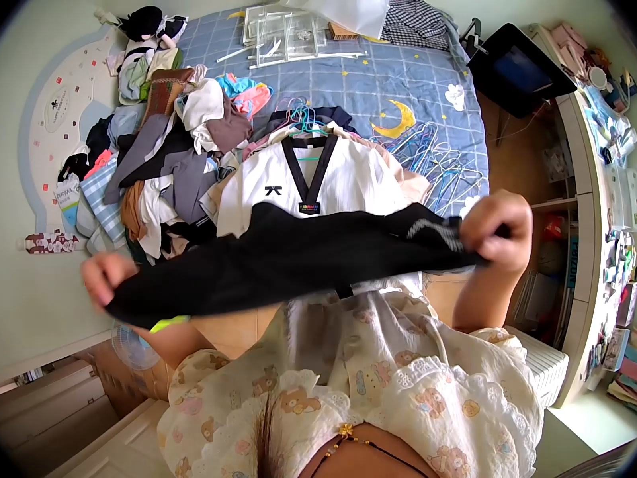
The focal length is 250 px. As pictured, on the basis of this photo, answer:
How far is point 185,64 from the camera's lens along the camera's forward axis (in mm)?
970

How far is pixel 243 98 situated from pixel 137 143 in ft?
1.837

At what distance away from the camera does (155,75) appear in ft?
2.915

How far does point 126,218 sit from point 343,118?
3.298 feet

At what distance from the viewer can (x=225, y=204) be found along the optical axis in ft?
2.658

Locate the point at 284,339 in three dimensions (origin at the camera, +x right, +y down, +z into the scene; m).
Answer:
(-0.044, 0.129, 0.293)

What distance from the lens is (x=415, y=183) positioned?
83.6 cm

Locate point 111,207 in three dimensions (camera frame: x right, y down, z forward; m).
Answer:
(-1.032, -0.159, 0.888)

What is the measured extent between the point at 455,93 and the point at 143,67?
169.8cm

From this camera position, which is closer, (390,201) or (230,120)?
(390,201)

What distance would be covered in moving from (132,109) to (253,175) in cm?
101.2

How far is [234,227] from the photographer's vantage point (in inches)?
30.32

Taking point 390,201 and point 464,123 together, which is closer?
point 390,201

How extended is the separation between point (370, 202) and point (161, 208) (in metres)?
0.784

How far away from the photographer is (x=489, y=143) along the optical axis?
1.358 metres

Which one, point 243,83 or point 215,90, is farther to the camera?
point 243,83

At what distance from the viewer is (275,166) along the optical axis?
2.709ft

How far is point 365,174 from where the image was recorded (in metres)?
0.775

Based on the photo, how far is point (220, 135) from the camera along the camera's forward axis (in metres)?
0.874

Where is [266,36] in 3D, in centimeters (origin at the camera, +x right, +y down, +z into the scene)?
(-25.4, -101.7, 89.9)

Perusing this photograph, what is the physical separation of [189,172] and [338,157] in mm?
580
